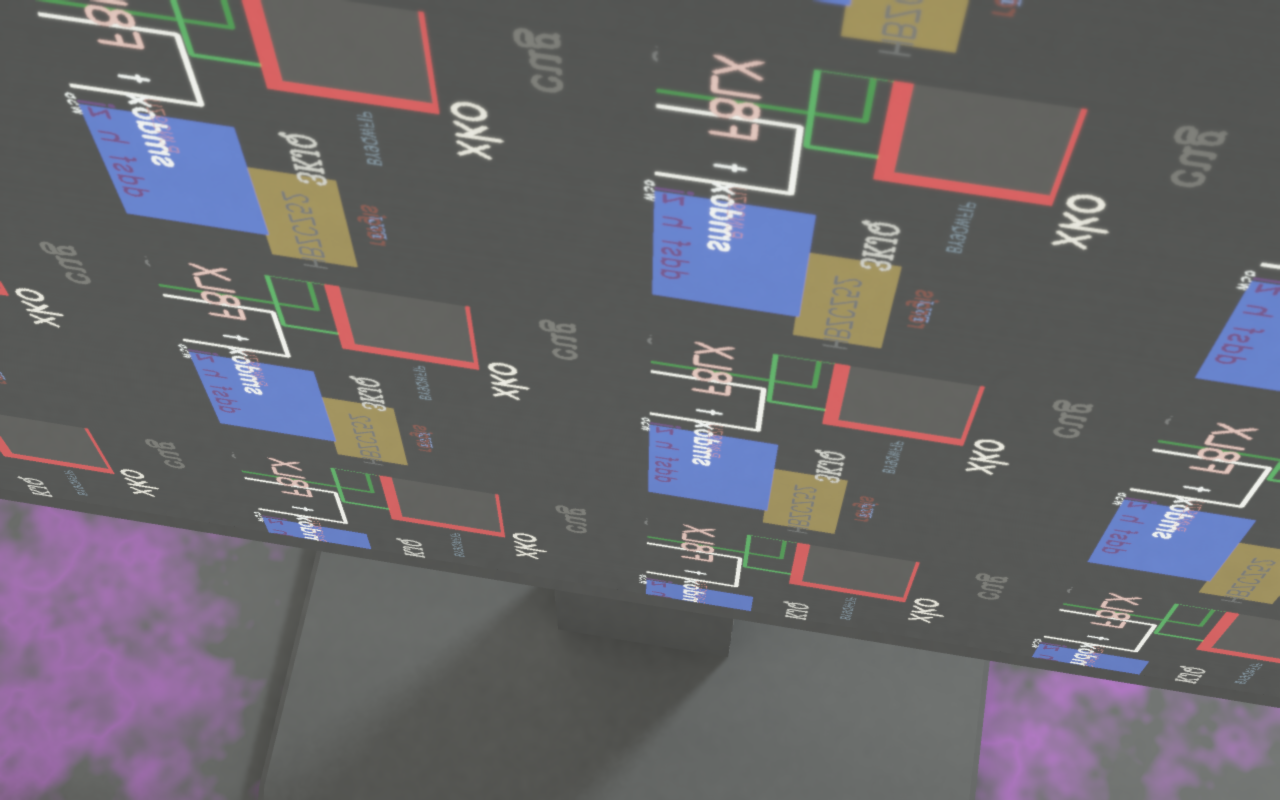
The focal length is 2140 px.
the depth at the surface at 413,572? Round it.
69 cm.
So how far away from us is the surface at 596,557 in this picture? Round it.
59 cm.
distance camera the surface at 499,739
Round it.
67 cm.
Work out whether the surface at 594,110 or the surface at 879,694 is the more distant one.
The surface at 879,694.
How far is the surface at 477,651 from me, looking through this camera? Round it.
68 cm.
Can you measure the surface at 477,651 to the surface at 56,557? Round it.
14 cm.
